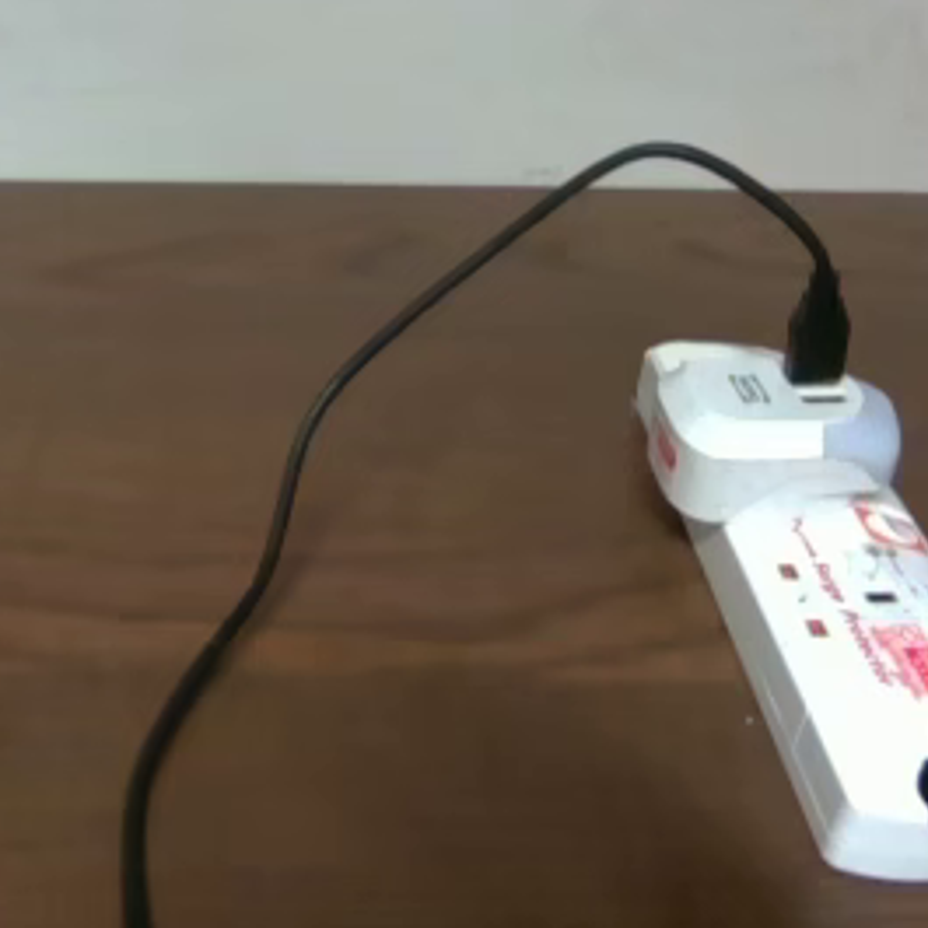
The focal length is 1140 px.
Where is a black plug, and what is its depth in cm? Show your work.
Pixel: (821, 316)
Edge pixels: (813, 382), (827, 267)
Span in the image = sqrt((827 - 813)**2 + (382 - 267)**2) = 116 px
Physical span ~ 3.5 cm
Depth = focal length * physical span / span in the image = 1140 * 3.5 / 116 = 34.4 cm
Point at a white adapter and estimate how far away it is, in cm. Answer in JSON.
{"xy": [852, 621], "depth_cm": 30.7}
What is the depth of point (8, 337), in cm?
48.2
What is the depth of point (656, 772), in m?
0.296
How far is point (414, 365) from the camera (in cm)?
46.6
